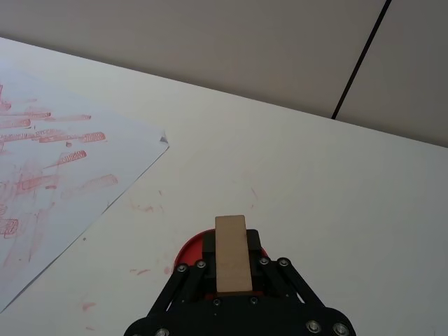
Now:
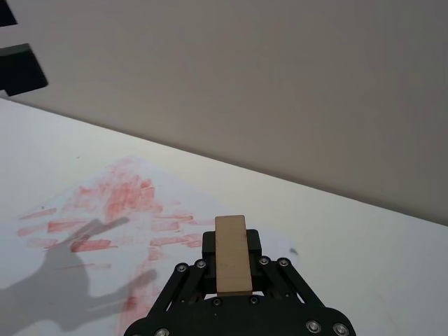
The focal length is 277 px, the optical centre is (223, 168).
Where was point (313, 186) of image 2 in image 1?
[196, 84]
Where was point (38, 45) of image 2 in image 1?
out of view
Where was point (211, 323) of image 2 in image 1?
on the gripper
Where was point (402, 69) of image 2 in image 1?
out of view
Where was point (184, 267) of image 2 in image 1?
on the gripper
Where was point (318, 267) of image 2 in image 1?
[186, 152]
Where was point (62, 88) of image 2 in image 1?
out of view
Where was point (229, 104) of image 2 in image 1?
out of view
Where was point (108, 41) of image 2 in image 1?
out of view
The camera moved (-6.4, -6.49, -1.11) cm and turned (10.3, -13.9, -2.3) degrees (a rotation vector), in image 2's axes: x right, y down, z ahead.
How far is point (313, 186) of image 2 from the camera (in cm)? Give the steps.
In image 1: (196, 84)
Lens distortion: small
With the camera's turn undone = (196, 84) rotated by (-10.3, 13.9, 2.3) degrees = (266, 136)
Parallax in y = 136 - 186 = -50 px
Pixels from centre = 136 - 168 = -32 px
Depth = (focal length * move down - pixels from centre * move ahead) / parallax = (277 * (-6.49) - (-32) * (-1.11)) / (-50) = (-1797.73 - 35.52) / (-50) = -1833.25 / (-50) = 36.7 cm
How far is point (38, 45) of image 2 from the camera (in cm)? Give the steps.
In image 1: out of view, so can't triangulate
Depth: about 49.5 cm
